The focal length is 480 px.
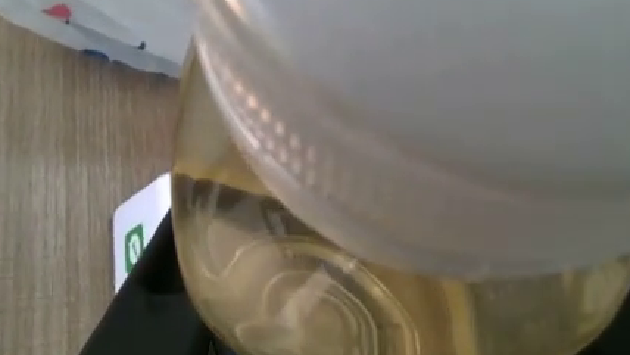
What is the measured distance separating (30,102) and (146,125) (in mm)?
51

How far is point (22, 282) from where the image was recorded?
0.575 ft

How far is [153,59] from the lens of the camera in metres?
0.227

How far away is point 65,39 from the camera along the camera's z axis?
217 millimetres

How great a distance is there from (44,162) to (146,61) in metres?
0.067

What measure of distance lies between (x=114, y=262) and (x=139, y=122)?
0.234 ft

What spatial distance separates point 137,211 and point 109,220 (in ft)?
0.075

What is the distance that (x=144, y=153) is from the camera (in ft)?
0.748

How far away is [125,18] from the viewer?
0.631 ft

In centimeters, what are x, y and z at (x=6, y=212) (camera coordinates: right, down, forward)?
(-11.7, 1.3, 18.1)

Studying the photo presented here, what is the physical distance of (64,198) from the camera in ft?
0.645

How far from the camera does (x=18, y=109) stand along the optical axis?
7.85 inches

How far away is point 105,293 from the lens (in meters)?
0.191

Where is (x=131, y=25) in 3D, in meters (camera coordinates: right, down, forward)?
(-0.076, -0.063, 0.198)

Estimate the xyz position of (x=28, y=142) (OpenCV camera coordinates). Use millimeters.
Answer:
(-118, -15, 197)

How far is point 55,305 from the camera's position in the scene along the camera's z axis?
179mm

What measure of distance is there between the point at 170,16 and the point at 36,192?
0.289ft

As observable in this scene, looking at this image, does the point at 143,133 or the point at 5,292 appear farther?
the point at 143,133
